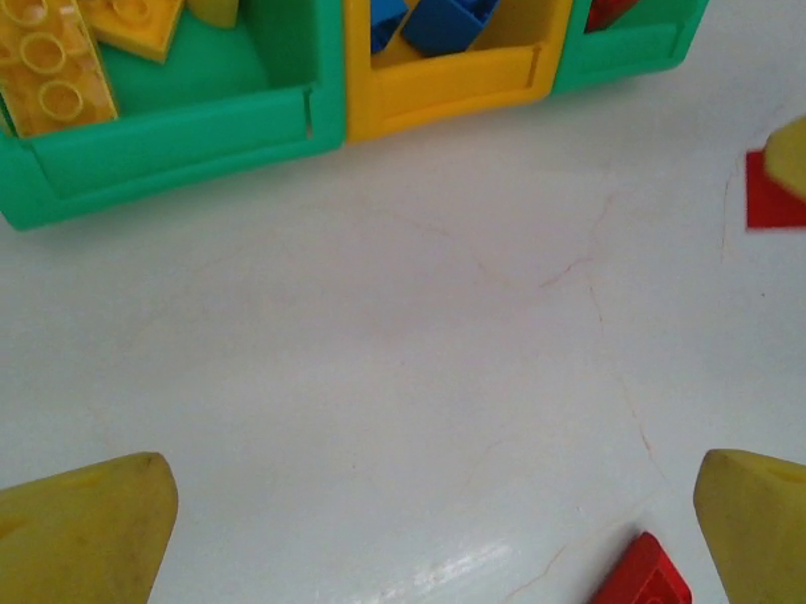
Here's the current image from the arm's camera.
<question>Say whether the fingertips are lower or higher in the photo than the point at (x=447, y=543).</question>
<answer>Higher.</answer>
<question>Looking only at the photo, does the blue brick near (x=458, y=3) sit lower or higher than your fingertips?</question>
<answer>Higher.</answer>
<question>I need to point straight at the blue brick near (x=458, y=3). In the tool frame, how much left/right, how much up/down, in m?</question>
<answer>Right by 0.012 metres, up by 0.086 metres.</answer>
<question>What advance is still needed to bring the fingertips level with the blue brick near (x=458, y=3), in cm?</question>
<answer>20.8 centimetres.</answer>
